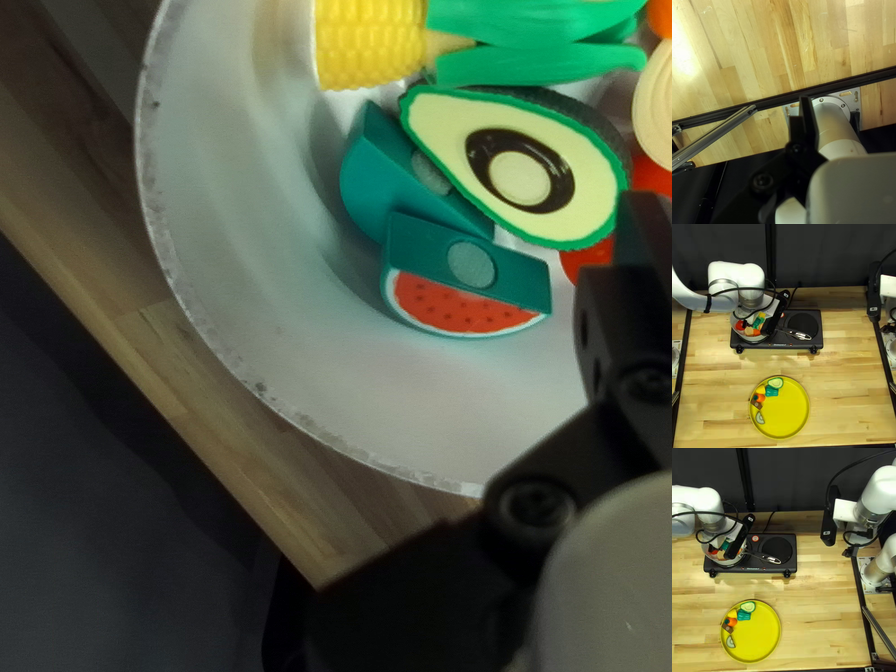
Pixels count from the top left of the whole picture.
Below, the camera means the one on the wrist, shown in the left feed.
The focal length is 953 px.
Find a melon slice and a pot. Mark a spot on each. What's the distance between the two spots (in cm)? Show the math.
Melon slice: pixel (454, 309), depth ≈ 27.6 cm
Pot: pixel (234, 240), depth ≈ 23.6 cm
Difference in the image plane ≈ 5.9 cm
Depth difference = 27.6 − 23.6 = 4.0 cm
Distance = √(difference in the image plane² + depth difference²) = √(5.9² + 4.0²) = 7.1 cm
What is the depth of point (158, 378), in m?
0.466
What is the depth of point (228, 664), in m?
0.591
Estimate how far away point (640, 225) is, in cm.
13.8
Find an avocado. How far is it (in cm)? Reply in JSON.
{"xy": [427, 117], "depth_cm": 24.8}
